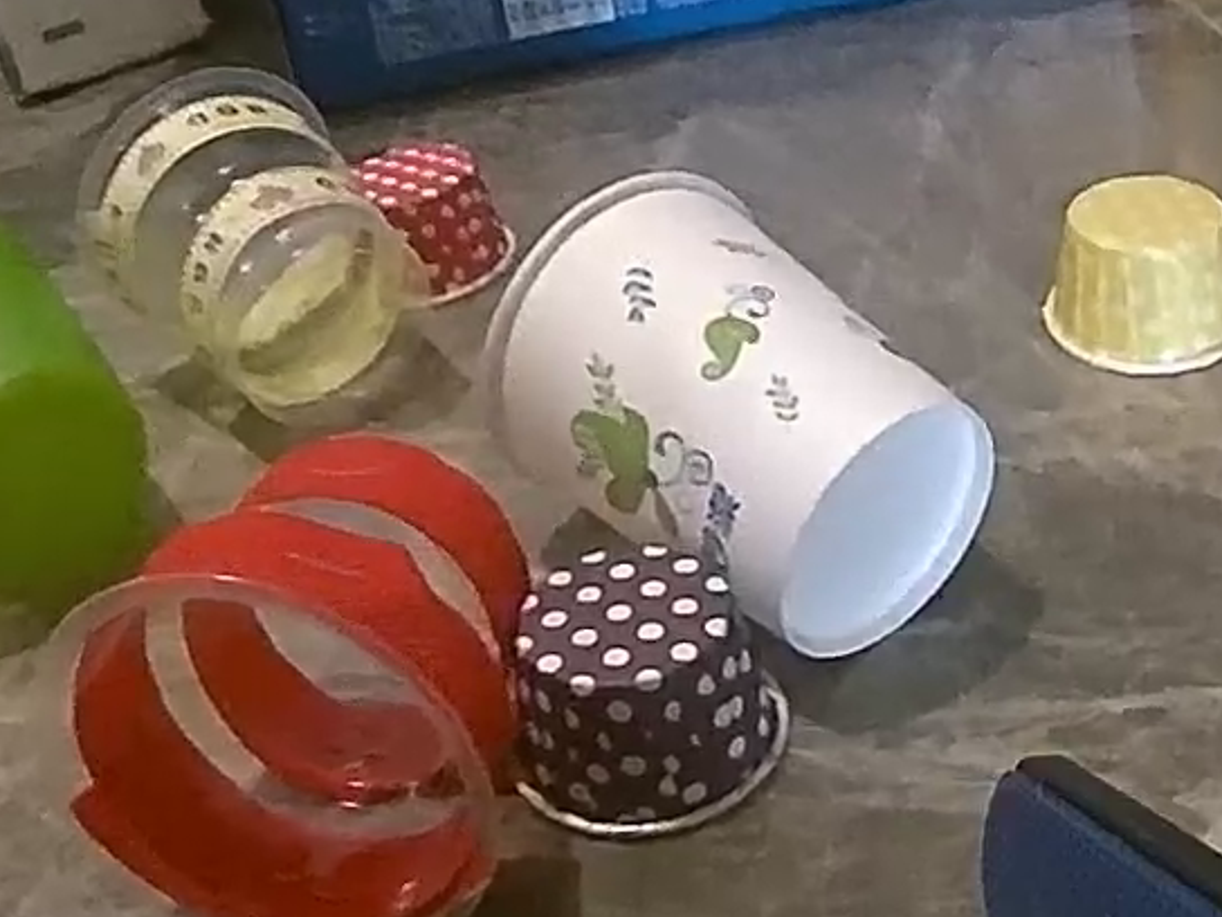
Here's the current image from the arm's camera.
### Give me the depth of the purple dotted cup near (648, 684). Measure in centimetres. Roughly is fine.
About 27 centimetres

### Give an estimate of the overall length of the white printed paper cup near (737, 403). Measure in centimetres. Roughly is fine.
About 10 centimetres

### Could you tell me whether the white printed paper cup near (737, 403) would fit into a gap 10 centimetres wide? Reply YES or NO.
YES

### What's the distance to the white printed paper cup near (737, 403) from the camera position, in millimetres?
About 287 millimetres

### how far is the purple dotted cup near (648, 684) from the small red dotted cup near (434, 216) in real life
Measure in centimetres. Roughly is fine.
About 20 centimetres

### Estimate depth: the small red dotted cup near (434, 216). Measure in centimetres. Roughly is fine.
About 45 centimetres

